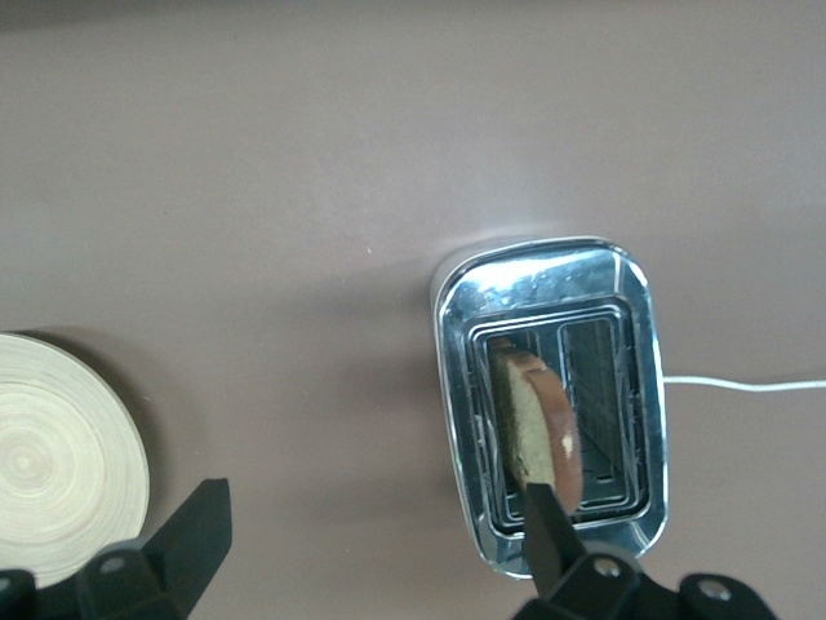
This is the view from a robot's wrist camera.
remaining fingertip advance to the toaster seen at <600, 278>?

18.4 cm or so.

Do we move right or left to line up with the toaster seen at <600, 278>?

Right, I think.

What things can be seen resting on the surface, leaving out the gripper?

Toaster with bread, white cord, round pale object

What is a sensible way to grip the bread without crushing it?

Gently, by its flat faces

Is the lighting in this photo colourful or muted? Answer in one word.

Muted

